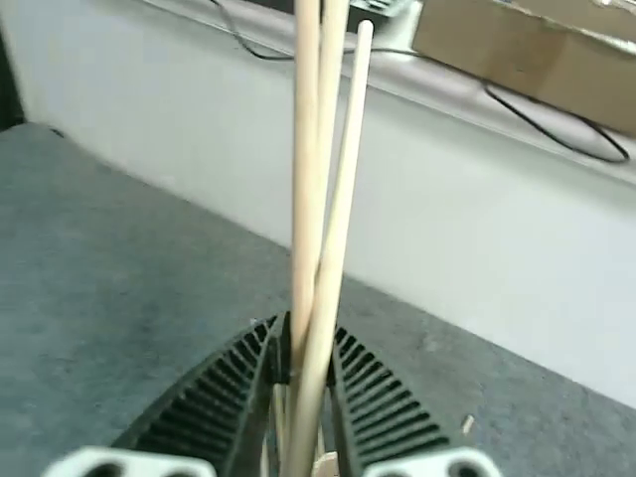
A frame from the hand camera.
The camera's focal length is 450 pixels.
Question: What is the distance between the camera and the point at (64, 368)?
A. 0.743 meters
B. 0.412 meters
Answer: B.

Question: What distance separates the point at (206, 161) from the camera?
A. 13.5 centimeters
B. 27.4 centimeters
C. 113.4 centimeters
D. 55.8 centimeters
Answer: D.

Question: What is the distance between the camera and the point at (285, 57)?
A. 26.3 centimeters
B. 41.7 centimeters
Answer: B.

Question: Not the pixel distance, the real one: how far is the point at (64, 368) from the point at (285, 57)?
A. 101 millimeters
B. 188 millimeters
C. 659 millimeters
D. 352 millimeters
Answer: D.

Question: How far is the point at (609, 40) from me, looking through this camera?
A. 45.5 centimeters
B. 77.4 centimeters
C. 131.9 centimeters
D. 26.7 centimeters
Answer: D.

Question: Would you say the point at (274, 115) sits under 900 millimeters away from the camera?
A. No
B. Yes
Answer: B.

